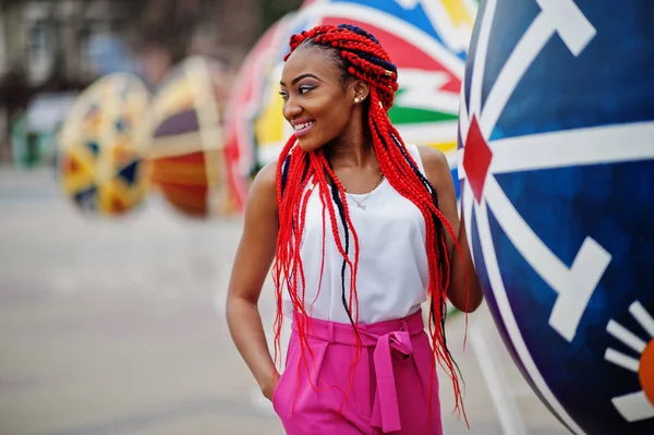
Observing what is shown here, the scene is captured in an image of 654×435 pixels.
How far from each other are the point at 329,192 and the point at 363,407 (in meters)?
0.49

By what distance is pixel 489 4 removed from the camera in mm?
2160

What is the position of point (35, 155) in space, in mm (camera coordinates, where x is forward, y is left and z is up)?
(47594, 14224, 3031)

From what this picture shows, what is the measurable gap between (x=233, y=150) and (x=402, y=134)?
123 inches

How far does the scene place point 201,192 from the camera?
10945 millimetres

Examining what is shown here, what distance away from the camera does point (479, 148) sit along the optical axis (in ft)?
6.99

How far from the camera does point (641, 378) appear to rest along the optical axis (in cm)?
184

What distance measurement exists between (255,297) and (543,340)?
0.77 metres

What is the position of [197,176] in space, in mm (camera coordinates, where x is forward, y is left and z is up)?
(10945, 1449, 465)

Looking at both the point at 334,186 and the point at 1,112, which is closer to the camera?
the point at 334,186

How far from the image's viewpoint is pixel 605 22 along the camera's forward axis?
1.82m

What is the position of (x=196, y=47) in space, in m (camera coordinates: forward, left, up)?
(43.34, 5.79, 7.55)

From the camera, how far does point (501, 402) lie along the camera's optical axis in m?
4.14

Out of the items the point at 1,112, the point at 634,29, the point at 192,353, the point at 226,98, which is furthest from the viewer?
the point at 1,112

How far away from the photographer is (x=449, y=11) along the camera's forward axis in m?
3.97

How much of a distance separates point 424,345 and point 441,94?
178 centimetres

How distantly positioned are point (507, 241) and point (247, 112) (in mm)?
4524

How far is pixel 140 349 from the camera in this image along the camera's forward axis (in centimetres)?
724

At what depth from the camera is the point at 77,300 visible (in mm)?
9664

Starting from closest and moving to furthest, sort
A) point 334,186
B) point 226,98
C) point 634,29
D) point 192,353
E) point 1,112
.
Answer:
1. point 634,29
2. point 334,186
3. point 192,353
4. point 226,98
5. point 1,112

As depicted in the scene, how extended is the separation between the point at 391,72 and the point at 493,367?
2.57 metres

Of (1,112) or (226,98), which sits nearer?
(226,98)

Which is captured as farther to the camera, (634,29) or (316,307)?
(316,307)
